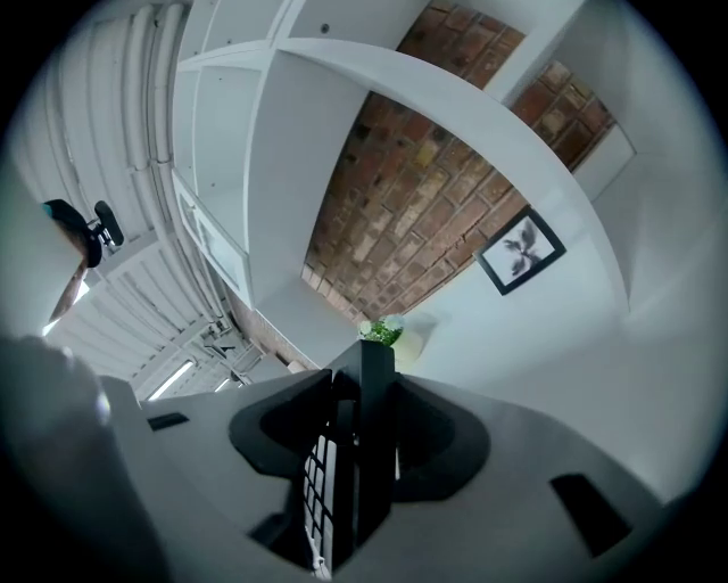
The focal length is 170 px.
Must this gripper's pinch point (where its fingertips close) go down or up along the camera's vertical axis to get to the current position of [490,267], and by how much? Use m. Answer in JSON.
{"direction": "up", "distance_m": 0.101}

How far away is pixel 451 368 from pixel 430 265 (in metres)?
0.30

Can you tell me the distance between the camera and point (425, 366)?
393 mm

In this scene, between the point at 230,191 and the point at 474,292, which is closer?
the point at 474,292

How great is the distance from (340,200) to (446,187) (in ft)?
1.04

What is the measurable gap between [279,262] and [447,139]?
0.57 meters

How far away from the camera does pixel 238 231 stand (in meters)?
0.39

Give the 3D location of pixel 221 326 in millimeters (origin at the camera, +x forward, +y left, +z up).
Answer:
(2622, 2653, -685)

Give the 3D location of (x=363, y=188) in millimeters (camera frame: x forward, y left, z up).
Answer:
(460, 3, 293)

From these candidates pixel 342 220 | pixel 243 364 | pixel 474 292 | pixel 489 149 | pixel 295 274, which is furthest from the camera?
pixel 243 364

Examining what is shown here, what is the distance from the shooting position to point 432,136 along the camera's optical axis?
0.30 meters

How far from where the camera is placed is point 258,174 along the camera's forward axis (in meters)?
0.24

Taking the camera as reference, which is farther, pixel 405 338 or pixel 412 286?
pixel 412 286

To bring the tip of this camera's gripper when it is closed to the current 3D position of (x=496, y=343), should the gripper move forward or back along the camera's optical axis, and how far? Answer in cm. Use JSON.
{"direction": "forward", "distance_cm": 14.8}

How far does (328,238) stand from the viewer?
0.63m

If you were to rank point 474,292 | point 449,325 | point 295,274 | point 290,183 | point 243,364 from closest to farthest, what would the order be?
1. point 290,183
2. point 474,292
3. point 449,325
4. point 295,274
5. point 243,364

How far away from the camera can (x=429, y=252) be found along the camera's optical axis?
47.6 centimetres

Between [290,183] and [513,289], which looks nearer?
[513,289]

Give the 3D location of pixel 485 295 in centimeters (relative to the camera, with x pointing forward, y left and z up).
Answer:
(36.2, -28.8, -1.5)

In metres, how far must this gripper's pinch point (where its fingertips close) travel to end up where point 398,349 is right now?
0.38

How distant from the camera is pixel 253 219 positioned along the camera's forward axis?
0.30m

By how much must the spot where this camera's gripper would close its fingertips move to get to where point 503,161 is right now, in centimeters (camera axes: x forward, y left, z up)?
(7.5, -21.6, 24.6)

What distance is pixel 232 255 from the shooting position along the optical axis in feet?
1.27

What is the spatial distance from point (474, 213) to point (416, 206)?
14.8 centimetres

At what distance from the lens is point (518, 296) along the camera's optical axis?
270 millimetres

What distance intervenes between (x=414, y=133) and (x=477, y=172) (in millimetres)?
171

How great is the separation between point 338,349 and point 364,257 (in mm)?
362
